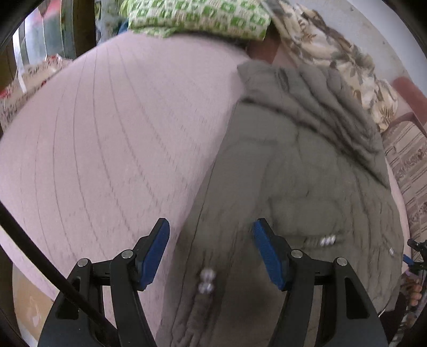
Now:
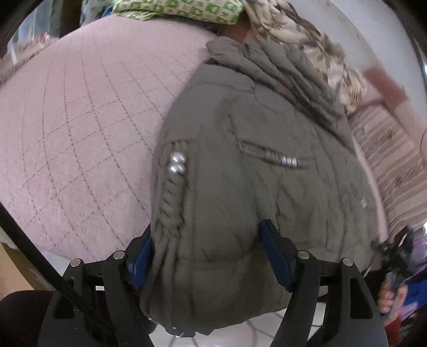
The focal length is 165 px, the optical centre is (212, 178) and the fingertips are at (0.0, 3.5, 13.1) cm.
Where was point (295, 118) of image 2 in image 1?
[338, 171]
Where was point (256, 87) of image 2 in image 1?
[299, 134]
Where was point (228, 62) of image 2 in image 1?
[267, 101]
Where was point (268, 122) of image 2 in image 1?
[311, 189]
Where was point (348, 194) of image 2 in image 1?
[378, 250]
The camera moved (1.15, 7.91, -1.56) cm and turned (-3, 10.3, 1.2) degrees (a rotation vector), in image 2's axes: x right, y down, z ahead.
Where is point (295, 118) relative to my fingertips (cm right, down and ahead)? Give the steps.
Same point in image 1: (338, 171)
Lens distortion: too large to triangulate
Depth by eye ~ 25.4 cm
Right of the camera ~ 14.8 cm
Down from the camera ~ -10.8 cm
From the fingertips = (right, down, depth) - fingertips = (14.8, -10.8, 25.4) - (0.0, 3.5, 13.1) = (14.8, -14.3, 12.3) cm
Between the fingers? no
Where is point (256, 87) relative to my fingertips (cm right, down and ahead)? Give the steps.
Same point in image 1: (299, 134)
Lens distortion: too large to triangulate
Depth by eye ~ 24.7 cm
Right of the camera ~ 7.6 cm
Down from the camera ~ -15.8 cm
From the fingertips = (right, down, depth) - fingertips = (7.6, -15.8, 24.7) - (0.0, 3.5, 13.1) = (7.6, -19.3, 11.6) cm
Between the fingers? no
